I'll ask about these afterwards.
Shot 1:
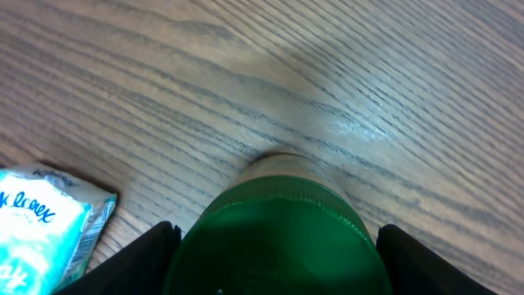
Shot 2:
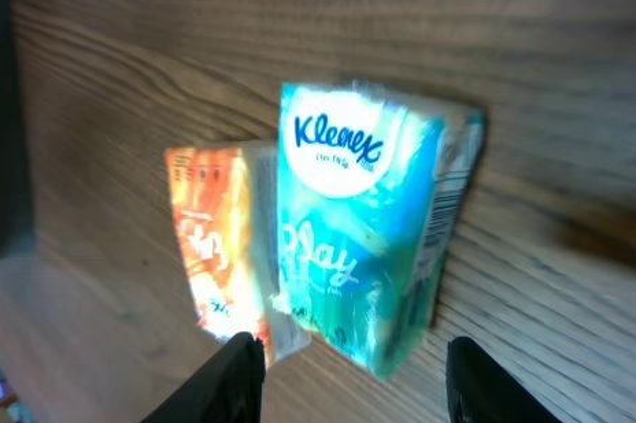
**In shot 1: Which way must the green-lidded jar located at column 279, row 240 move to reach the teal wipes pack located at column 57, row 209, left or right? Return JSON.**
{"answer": "left"}

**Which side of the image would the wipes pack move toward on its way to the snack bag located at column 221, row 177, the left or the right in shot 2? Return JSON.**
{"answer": "left"}

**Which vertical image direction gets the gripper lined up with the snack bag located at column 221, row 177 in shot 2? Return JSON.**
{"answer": "up"}

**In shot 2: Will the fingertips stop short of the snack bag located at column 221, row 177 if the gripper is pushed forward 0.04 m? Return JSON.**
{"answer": true}

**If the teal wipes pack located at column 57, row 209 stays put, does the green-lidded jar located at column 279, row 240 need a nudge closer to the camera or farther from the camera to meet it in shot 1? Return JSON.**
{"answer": "farther"}

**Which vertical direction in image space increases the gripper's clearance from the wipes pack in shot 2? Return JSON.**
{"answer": "down"}

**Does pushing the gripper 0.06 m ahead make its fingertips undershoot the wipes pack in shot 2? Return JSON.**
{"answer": false}

